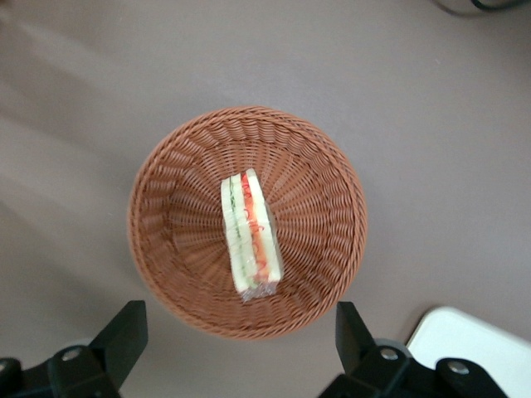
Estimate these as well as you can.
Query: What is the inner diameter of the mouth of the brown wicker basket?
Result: approximately 0.271 metres
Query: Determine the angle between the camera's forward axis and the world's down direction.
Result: approximately 8 degrees
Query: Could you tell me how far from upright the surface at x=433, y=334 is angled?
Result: approximately 86 degrees
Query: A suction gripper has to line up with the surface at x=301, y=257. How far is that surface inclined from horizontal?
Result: approximately 6 degrees
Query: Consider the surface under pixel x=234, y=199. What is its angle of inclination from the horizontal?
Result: approximately 44 degrees
